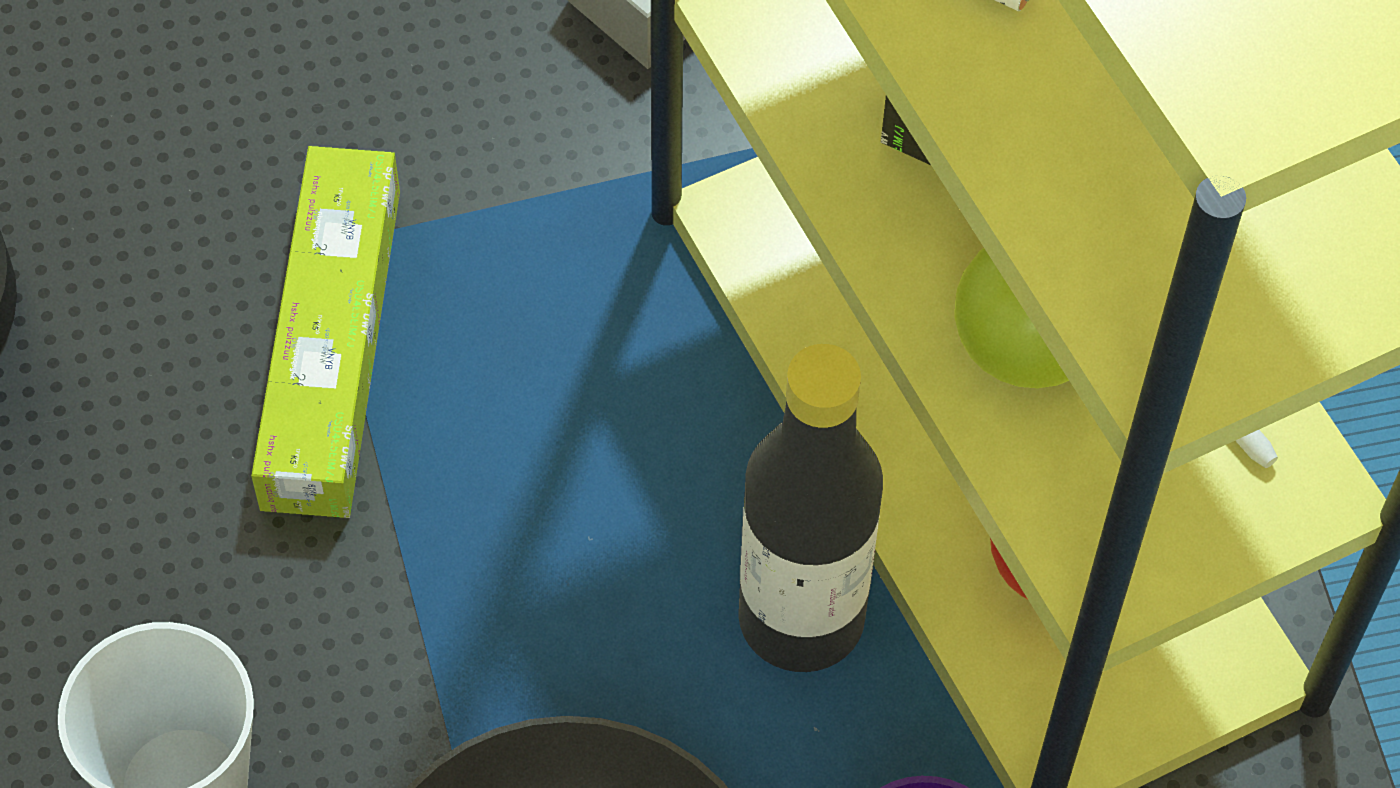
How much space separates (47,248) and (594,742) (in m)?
0.406

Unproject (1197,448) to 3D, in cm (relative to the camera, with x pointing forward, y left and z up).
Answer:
(111.6, -17.8, -1.9)

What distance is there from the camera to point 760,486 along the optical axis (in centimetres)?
134.2

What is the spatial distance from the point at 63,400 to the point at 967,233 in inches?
18.43

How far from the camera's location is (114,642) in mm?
1373

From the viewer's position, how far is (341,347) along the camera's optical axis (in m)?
1.503

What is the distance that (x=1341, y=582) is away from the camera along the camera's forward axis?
245.1cm

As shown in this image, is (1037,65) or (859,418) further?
(859,418)

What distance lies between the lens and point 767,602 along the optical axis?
141.1 centimetres

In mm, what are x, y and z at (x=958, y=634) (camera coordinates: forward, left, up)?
(1456, -120, -112)

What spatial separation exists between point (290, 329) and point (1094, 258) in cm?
49.9

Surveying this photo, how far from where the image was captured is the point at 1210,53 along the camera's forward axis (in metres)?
0.975

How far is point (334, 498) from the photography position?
1483 millimetres

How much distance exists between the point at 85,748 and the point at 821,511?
1.125 ft

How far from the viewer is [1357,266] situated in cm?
114.4

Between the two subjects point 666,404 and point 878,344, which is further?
point 666,404

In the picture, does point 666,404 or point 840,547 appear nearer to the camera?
point 840,547

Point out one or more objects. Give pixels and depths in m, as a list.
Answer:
- bottle (810,520): 1.334 m
